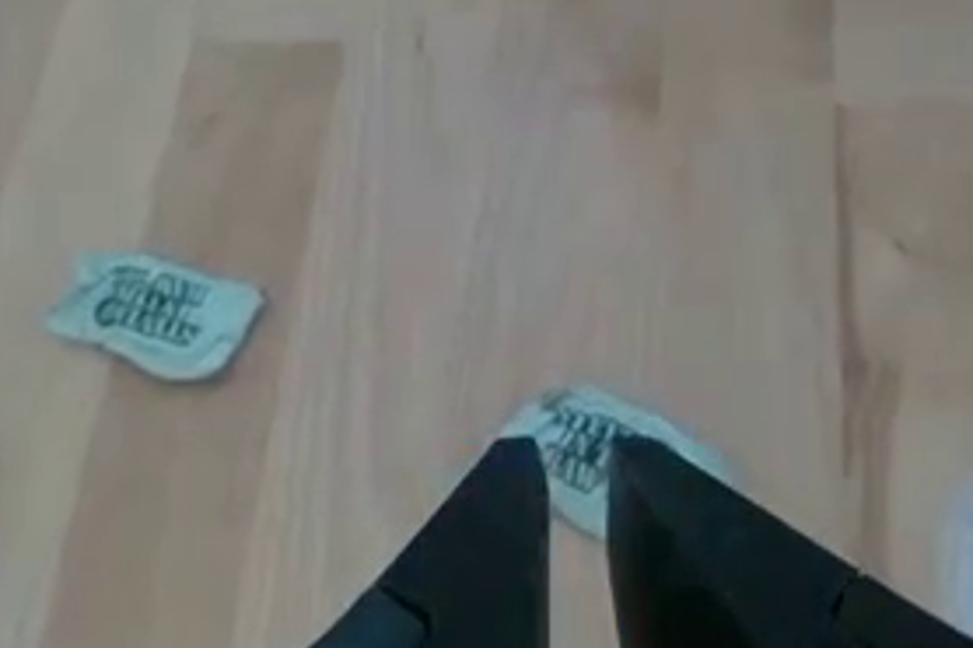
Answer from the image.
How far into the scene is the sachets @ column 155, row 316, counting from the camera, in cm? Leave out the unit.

30.7

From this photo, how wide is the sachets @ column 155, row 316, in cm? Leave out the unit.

3.0

